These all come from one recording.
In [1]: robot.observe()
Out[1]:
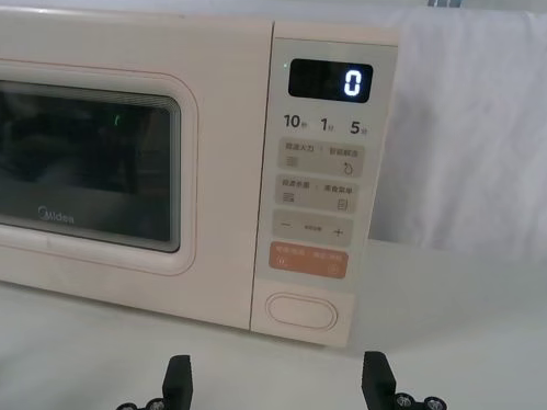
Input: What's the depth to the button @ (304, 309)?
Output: ~13.5 inches
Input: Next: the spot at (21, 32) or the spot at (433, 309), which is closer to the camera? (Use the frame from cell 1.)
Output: The spot at (21, 32)
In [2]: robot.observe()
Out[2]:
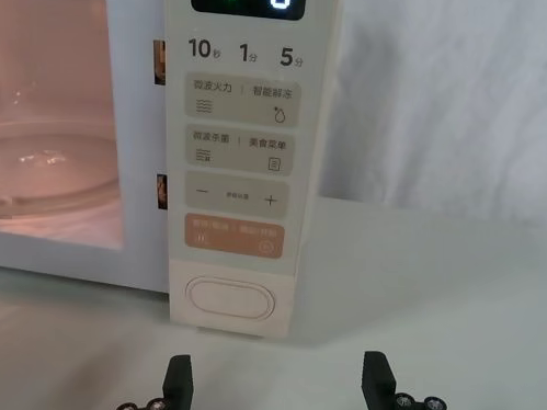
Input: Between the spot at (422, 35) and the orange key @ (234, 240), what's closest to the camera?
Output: The orange key @ (234, 240)
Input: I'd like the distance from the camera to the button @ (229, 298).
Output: ~10.8 inches
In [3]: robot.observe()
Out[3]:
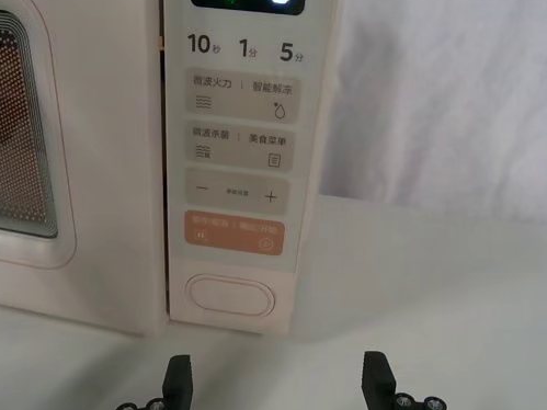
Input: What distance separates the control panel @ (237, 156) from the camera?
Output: ~9.1 inches
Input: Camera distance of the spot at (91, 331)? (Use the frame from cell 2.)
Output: ~11.3 inches
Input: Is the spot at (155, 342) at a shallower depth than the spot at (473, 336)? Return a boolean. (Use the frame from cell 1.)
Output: True
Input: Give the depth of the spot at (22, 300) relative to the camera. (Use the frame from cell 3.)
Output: ~11.7 inches
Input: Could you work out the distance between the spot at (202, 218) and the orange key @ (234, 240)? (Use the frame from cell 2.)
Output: ~0.9 inches
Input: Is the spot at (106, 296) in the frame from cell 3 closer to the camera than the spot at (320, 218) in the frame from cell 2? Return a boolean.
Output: True
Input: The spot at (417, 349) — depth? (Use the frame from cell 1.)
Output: ~15.0 inches
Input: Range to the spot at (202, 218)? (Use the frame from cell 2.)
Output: ~9.9 inches
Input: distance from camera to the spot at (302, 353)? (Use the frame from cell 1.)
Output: ~14.1 inches
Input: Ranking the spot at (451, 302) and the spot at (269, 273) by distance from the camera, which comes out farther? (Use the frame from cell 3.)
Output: The spot at (451, 302)
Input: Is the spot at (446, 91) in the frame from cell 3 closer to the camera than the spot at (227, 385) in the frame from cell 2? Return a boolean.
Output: False
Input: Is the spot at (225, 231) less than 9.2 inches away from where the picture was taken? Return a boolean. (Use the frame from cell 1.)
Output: False
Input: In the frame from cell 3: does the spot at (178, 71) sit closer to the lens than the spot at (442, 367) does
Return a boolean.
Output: True
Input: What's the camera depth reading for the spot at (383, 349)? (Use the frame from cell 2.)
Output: ~12.2 inches
